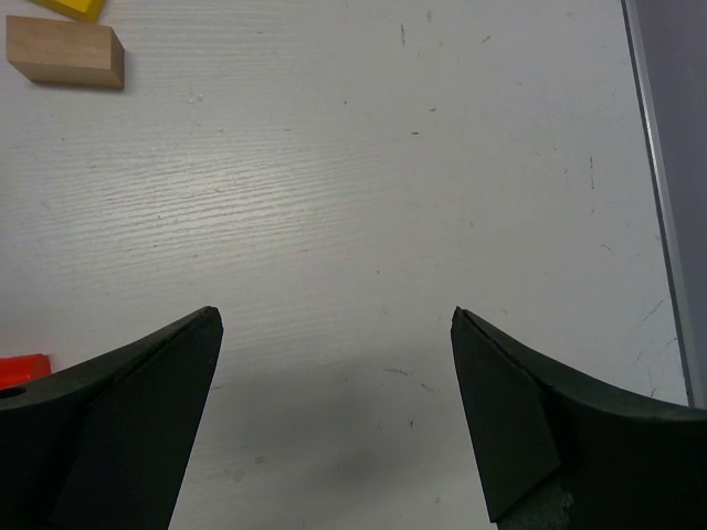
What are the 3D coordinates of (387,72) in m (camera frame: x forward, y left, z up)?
(0.291, -0.023, 0.135)

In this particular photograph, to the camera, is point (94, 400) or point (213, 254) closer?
point (94, 400)

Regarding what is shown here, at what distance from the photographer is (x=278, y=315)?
0.889 ft

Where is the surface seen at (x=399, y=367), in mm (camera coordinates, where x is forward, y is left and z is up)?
(287, -30, -63)

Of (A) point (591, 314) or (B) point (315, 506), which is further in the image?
(A) point (591, 314)

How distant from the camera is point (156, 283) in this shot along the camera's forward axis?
0.840 ft

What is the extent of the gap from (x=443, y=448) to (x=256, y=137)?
0.785 ft

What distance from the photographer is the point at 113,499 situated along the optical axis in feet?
0.276

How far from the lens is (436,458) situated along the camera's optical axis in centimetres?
29.1

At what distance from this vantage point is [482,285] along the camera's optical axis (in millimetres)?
302

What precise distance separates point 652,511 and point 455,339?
9.2cm

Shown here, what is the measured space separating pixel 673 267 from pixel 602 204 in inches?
3.54

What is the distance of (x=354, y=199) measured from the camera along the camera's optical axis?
0.284 m

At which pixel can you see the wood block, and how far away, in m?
(64, 52), 0.227 m

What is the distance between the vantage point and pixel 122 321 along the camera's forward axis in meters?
0.251

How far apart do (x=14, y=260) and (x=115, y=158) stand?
79 millimetres

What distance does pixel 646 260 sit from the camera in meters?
0.334

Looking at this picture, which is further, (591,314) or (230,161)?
(591,314)
